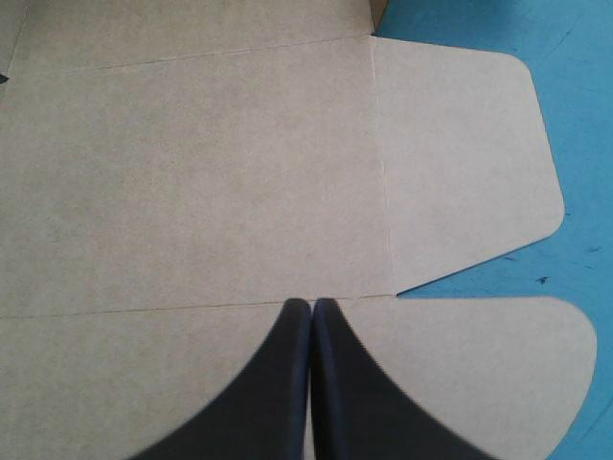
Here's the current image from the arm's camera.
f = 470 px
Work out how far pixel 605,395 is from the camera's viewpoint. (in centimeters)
about 23.3 cm
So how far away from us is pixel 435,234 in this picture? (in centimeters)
about 27.0 cm
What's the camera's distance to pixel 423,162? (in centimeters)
about 28.8 cm
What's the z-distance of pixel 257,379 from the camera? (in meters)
about 0.081 m
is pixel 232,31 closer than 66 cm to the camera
yes
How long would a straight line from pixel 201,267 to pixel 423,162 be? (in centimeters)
about 14.8 cm
